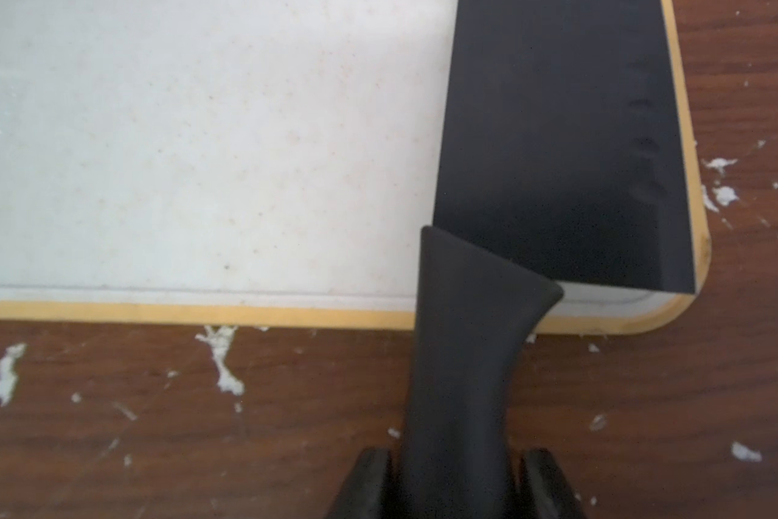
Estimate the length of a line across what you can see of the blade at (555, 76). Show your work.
Real size ≈ 6.9 cm
Edges: (449, 76), (672, 76)
Size in the image = 672 − 449 = 223 px
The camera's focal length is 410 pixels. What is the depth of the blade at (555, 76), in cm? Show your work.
Distance from the camera = focal length × real size ÷ size in the image = 410 × 6.9 ÷ 223 = 12.7 cm
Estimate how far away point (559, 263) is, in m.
0.110
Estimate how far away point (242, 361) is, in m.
0.113
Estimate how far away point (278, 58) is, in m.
0.137
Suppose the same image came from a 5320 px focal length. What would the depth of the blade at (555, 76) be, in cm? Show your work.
Distance from the camera = focal length × real size ÷ size in the image = 5320 × 6.9 ÷ 223 = 164.6 cm
